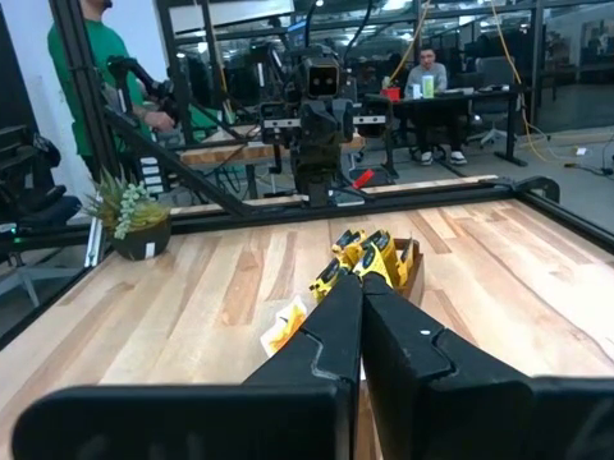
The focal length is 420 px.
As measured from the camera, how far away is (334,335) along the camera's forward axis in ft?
0.236

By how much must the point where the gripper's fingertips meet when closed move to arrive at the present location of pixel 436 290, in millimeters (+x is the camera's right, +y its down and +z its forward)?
(135, 53, 368)

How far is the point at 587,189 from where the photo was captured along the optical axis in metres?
3.438

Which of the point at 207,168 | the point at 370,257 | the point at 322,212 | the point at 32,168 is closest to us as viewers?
the point at 370,257

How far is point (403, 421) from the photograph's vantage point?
7.0cm

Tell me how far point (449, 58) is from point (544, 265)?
4.473 meters

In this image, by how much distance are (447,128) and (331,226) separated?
448.2 centimetres

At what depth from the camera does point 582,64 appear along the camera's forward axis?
456.9 centimetres

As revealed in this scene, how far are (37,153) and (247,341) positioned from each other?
0.686 meters

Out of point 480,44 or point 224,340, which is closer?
point 224,340

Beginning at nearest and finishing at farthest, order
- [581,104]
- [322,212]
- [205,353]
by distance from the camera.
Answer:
1. [205,353]
2. [322,212]
3. [581,104]

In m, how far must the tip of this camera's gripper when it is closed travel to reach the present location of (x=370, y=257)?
0.272

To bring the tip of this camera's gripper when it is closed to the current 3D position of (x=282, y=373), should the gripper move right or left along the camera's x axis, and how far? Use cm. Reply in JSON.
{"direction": "left", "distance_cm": 1.9}

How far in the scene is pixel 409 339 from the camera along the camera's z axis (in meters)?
0.070

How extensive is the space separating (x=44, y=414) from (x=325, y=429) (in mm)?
23

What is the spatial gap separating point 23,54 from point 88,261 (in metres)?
3.041

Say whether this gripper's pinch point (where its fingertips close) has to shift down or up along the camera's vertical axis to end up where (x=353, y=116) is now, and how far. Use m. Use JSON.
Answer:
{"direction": "up", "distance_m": 0.180}

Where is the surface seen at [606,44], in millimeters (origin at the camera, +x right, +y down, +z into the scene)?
(3387, -2100, 4468)

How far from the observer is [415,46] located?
4.259m

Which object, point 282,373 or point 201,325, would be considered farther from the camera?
point 201,325

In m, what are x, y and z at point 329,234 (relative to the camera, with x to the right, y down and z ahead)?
(0.038, 0.007, 0.690)

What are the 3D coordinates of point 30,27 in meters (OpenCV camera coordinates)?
(-1.888, -1.385, 2.892)

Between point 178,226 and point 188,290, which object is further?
point 178,226

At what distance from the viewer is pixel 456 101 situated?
4540 millimetres

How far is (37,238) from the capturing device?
0.796 meters

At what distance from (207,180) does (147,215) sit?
0.435 feet

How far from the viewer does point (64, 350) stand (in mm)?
452
